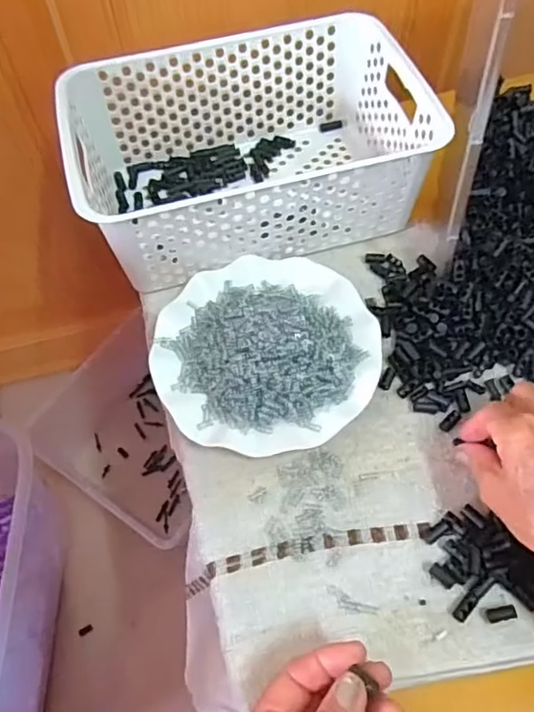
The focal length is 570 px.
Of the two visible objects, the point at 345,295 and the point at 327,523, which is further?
the point at 345,295

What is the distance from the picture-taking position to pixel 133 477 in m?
0.979

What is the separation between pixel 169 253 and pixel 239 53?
0.723 ft

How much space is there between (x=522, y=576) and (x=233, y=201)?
1.122 ft

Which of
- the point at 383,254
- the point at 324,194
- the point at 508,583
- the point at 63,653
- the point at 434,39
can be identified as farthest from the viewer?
the point at 63,653

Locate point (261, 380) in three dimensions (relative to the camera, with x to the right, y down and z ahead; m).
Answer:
(-0.004, 0.019, 0.439)

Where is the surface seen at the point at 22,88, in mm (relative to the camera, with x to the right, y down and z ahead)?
(-260, -284, 608)

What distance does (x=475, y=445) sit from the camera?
0.420 meters

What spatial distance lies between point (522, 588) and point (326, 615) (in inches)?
5.18

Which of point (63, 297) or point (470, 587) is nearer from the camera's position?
point (470, 587)

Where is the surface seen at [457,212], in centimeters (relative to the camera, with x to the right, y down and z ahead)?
(14.4, -10.9, 43.2)

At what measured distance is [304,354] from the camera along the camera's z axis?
441 mm

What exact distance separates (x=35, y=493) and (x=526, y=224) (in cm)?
75.6

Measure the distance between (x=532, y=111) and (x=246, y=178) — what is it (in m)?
0.272

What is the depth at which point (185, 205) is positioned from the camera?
448mm

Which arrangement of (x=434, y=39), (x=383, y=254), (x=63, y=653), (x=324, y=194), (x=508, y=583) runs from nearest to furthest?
(x=508, y=583) → (x=324, y=194) → (x=383, y=254) → (x=434, y=39) → (x=63, y=653)

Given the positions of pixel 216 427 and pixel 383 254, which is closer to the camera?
pixel 216 427

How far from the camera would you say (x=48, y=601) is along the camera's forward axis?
32.62 inches

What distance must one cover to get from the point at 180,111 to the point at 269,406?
0.331 meters

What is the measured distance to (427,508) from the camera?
1.373ft

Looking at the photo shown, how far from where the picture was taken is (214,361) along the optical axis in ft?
1.491

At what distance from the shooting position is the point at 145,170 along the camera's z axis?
0.604 meters

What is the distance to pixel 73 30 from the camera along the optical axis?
57.3cm
